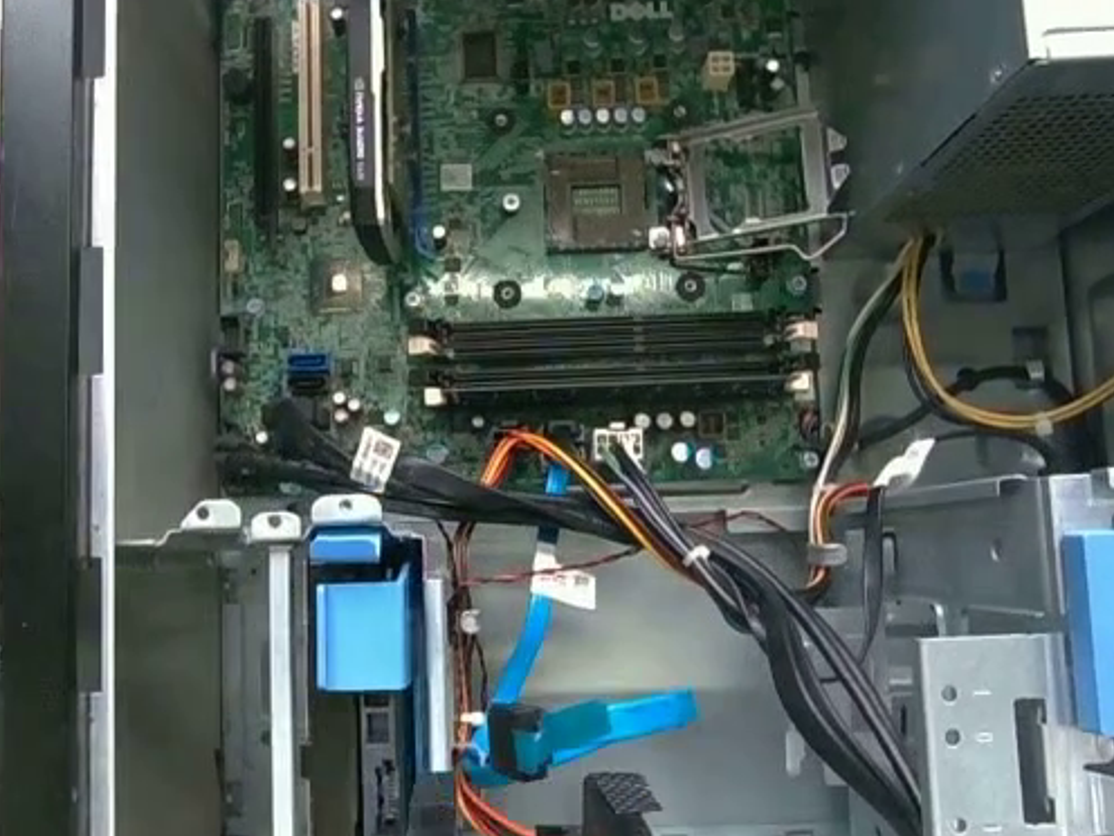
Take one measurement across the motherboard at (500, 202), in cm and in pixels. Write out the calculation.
Physical span ≈ 24.4 cm
Opposite edges: (225, 199), (829, 206)
Span in pixels = √((829 − 225)² + (206 − 199)²) = 604 px
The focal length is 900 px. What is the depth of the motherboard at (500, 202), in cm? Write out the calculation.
Distance from the camera = focal length × physical span / span in pixels = 900 × 24.4 / 604 = 36.4 cm
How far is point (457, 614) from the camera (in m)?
0.294
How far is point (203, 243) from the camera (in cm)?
35.4
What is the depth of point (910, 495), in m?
0.272
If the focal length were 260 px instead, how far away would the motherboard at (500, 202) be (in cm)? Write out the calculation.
Distance from the camera = focal length × physical span / span in pixels = 260 × 24.4 / 604 = 10.5 cm
